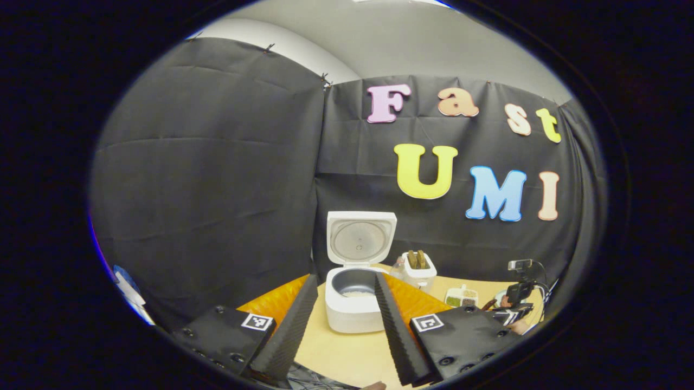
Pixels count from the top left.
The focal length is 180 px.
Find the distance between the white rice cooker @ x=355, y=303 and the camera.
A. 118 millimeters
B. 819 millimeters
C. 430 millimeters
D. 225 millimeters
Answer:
C.
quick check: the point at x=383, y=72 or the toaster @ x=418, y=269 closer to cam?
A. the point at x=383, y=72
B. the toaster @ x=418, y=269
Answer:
B.
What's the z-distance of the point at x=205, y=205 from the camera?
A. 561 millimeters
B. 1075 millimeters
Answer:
A.
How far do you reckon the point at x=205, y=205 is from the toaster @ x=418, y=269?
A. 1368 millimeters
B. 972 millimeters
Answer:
B.
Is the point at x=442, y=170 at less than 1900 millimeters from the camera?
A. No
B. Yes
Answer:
B.
